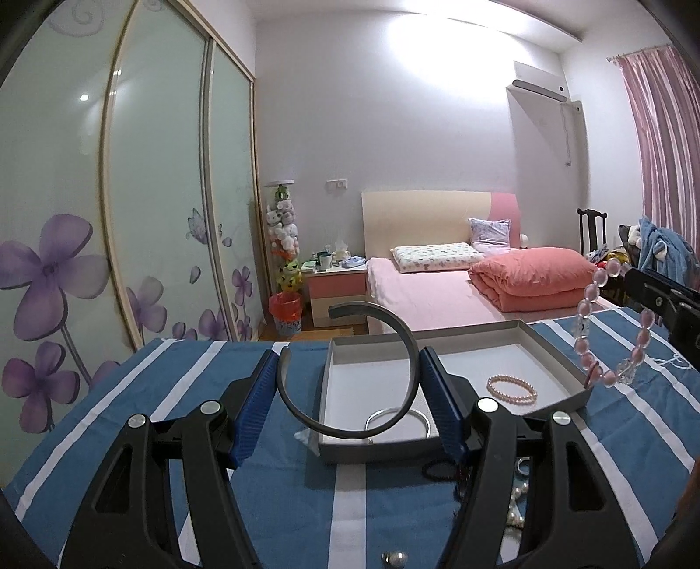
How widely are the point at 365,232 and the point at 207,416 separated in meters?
2.181

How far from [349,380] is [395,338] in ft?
0.323

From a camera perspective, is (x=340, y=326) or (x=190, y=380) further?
(x=340, y=326)

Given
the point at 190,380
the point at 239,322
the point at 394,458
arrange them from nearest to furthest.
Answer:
the point at 394,458 → the point at 190,380 → the point at 239,322

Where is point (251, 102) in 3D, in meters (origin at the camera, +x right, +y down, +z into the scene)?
(-0.855, -1.589, 1.857)

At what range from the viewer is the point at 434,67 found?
1.816 meters

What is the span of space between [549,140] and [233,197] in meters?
3.074

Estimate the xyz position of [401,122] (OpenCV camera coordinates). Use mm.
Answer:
(448, -1384, 1995)

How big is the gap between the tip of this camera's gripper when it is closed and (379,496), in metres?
0.158

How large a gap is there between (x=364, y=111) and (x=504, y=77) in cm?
159.7

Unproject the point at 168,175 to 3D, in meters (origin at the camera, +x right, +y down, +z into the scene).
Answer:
(-0.840, -0.502, 0.973)

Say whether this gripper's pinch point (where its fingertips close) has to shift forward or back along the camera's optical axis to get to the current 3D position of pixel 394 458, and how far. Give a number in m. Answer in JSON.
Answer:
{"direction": "forward", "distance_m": 0.081}

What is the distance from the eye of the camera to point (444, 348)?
1.282ft

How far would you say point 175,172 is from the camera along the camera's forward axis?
1.020 metres

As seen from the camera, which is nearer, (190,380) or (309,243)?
(190,380)

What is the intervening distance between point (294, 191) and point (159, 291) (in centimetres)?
150.1

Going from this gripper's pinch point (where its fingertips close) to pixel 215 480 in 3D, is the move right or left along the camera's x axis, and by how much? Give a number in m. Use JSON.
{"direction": "left", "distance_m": 0.030}

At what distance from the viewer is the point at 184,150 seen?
1.074 m

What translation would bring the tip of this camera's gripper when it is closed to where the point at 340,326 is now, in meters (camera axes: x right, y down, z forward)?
(-0.071, 0.297, 1.982)

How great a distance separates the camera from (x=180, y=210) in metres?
1.100

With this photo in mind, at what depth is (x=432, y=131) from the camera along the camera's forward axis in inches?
79.07

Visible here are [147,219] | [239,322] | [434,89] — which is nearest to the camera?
[147,219]

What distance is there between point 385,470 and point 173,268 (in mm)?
1217

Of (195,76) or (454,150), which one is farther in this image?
(454,150)

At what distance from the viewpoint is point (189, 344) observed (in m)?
0.458

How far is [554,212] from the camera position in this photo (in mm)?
2162

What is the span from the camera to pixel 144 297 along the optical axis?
2.721 feet
